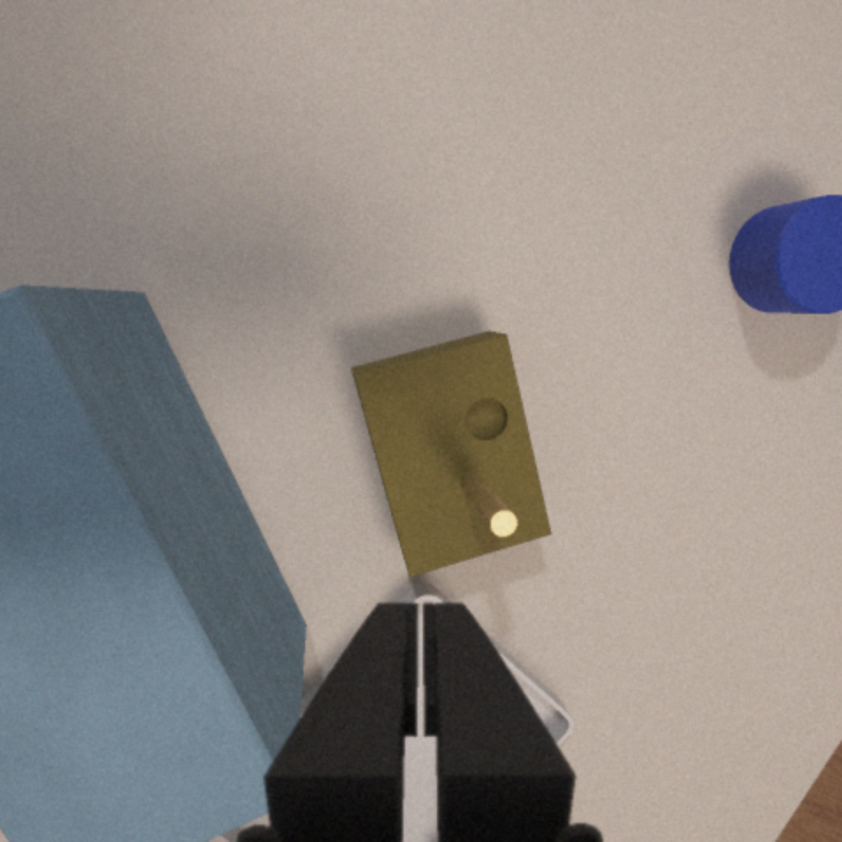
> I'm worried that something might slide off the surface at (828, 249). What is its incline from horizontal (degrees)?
about 0°
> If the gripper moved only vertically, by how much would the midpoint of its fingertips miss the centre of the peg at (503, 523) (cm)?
about 3 cm
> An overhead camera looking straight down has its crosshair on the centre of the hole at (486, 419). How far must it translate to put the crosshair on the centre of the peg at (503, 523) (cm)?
about 2 cm
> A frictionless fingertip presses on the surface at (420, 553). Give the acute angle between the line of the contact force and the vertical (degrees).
about 0°
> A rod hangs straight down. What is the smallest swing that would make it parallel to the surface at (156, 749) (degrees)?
about 90°
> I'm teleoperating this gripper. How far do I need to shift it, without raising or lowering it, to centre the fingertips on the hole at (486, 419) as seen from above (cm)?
about 4 cm
